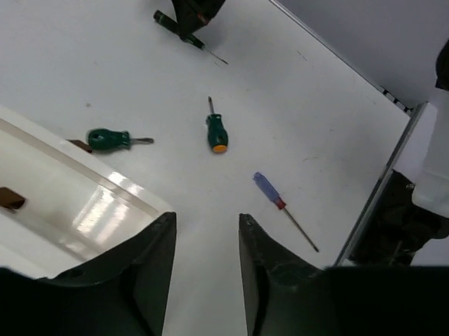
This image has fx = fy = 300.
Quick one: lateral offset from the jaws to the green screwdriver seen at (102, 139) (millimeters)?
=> 164 mm left
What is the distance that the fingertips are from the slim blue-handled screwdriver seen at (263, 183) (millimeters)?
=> approximately 364 mm
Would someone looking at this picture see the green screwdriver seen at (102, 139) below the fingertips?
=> no
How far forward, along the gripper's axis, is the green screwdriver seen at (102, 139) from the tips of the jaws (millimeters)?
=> approximately 245 mm
